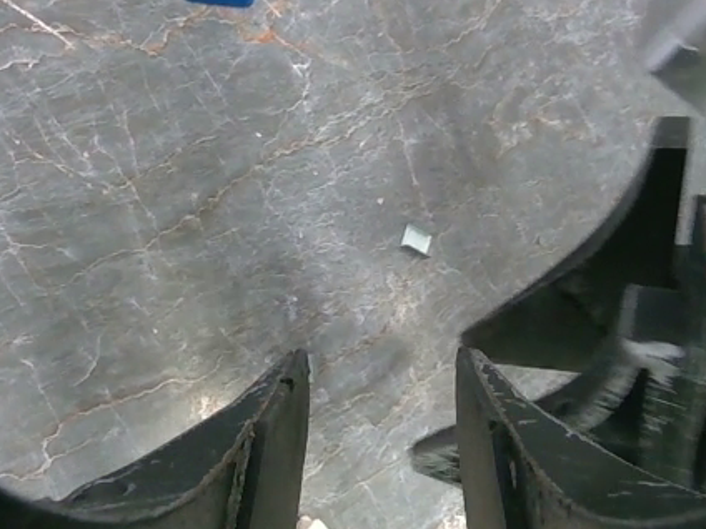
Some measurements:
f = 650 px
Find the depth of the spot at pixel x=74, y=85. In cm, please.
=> 24.6 centimetres.
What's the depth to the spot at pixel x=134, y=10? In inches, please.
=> 10.3 inches.
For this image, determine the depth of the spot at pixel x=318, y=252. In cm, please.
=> 28.4 centimetres.
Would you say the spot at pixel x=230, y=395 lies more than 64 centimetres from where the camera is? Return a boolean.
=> False
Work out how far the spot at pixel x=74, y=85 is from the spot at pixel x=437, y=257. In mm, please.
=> 170 millimetres.
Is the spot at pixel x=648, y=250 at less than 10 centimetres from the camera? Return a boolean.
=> False
